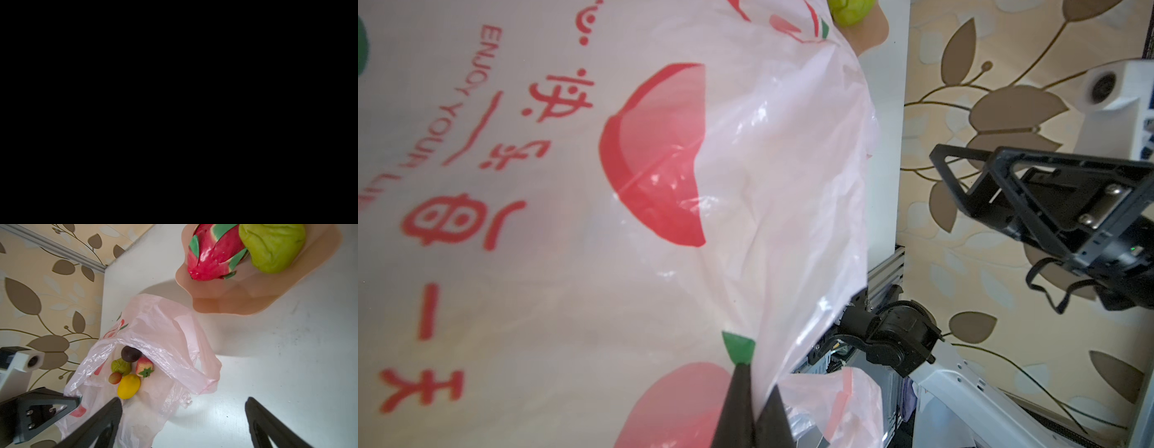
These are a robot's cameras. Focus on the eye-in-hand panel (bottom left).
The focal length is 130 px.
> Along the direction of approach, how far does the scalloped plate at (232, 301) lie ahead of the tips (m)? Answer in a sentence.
Along the gripper's pointing direction, the scalloped plate at (232, 301) lies ahead of the fingertips by 0.173 m.
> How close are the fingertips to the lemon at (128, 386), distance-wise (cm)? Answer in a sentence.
The Euclidean distance from the gripper fingertips to the lemon at (128, 386) is 36.5 cm.
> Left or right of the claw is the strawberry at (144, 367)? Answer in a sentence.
Compared with the jaws, the strawberry at (144, 367) is off to the left.
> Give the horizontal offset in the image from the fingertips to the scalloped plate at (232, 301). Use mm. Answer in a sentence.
The left/right gap between the gripper fingers and the scalloped plate at (232, 301) measures 95 mm right.
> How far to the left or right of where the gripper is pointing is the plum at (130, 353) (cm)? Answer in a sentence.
The lateral offset of the plum at (130, 353) from the gripper fingertips is 17.0 cm left.
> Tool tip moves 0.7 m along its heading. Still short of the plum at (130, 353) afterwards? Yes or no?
no
